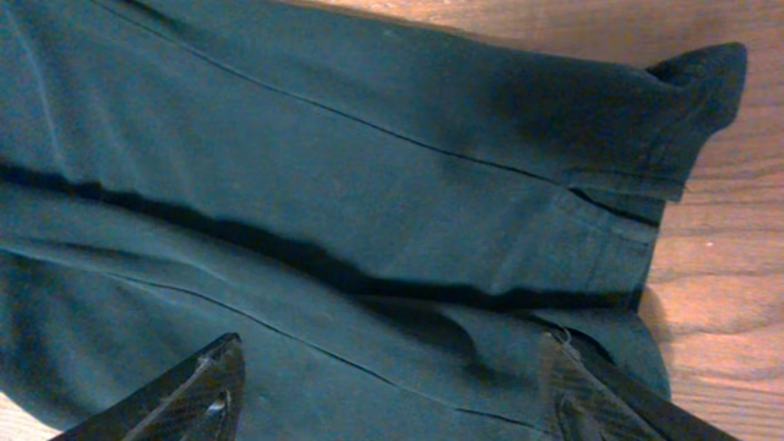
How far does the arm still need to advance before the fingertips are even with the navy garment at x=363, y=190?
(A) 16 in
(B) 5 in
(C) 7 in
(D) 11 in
B
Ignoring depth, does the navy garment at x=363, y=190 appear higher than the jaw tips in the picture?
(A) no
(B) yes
B
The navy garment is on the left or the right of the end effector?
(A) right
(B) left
B
